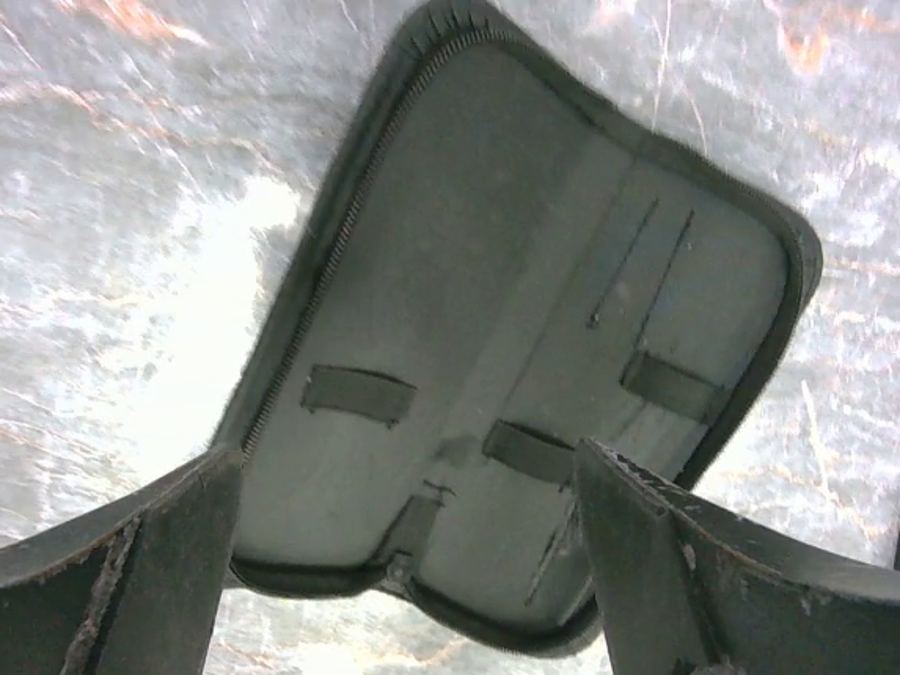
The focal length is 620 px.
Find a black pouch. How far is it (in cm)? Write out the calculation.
Position in the image: (526, 275)
Endpoints: (389, 590), (626, 119)
Apparent size = sqrt((626 - 389)^2 + (590 - 119)^2) = 527 px
Physical size: about 21.2 cm
Distance from the camera = focal length * physical size / apparent size = 620 * 21.2 / 527 = 24.9 cm
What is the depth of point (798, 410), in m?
0.273
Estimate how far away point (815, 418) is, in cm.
27.6
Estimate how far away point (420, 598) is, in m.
0.269
